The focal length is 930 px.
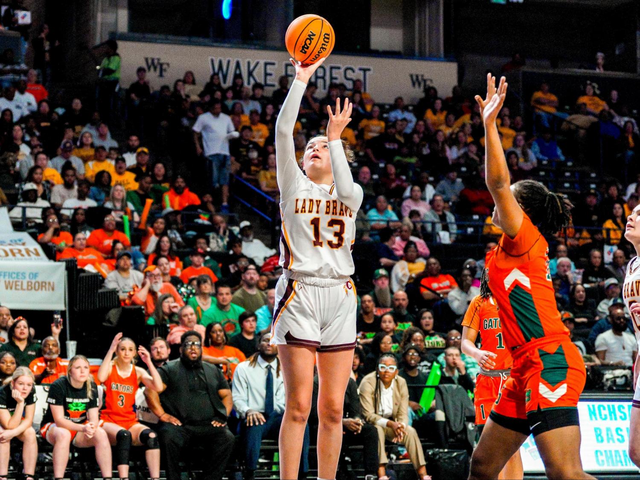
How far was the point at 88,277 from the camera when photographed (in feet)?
39.6

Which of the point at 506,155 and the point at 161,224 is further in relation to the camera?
the point at 506,155

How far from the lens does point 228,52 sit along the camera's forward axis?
2128 cm

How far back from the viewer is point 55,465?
9.23 meters

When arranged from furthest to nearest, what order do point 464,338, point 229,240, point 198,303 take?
point 229,240
point 198,303
point 464,338

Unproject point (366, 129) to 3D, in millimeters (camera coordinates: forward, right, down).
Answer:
(19688, 987, -2325)

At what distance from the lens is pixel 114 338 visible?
33.3 feet

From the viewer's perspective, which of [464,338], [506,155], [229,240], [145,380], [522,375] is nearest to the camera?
[522,375]

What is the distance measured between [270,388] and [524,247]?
6244 mm

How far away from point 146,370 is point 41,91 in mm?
8827

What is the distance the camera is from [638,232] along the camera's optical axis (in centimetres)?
601

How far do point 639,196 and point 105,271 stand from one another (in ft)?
36.7

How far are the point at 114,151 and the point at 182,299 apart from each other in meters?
4.73

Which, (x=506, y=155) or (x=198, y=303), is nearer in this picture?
(x=198, y=303)

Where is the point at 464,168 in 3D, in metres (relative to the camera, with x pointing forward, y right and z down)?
(19.36, 2.99, -1.49)

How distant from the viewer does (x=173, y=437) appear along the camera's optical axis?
9773 mm

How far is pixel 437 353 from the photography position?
12.5m

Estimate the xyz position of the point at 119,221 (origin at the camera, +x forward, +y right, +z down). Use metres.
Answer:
(14.36, -3.09, -0.28)

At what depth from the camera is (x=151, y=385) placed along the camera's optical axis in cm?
1005

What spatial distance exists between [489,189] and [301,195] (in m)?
1.20

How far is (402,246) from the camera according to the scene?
15.6 metres

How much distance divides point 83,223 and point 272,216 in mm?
3645

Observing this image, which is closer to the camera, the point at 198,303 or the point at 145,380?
the point at 145,380
